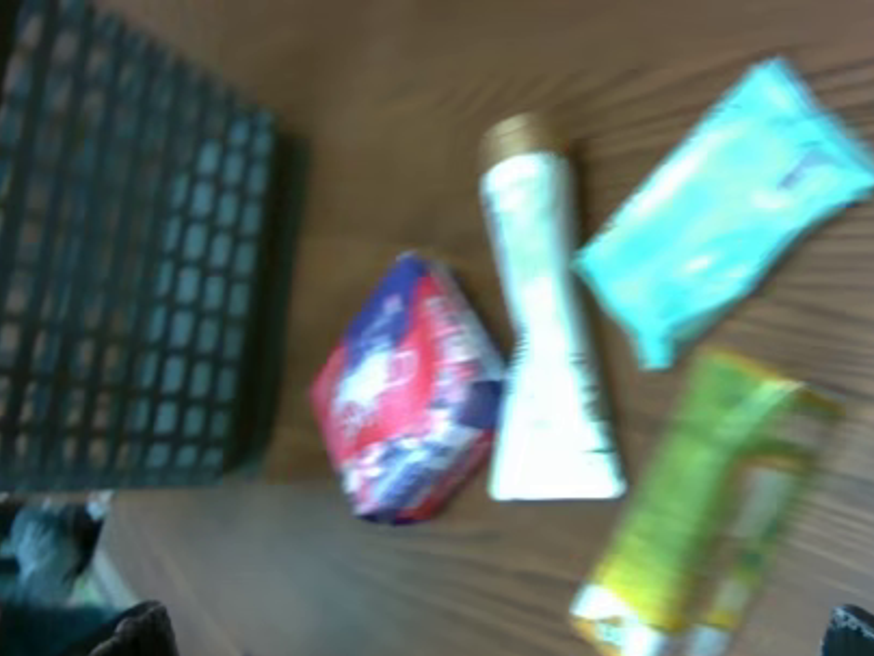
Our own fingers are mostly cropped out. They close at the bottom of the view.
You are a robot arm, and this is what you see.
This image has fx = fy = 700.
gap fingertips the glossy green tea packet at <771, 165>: 0.283 metres
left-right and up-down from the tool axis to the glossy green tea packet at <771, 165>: right by 0.122 metres / up by 0.031 metres
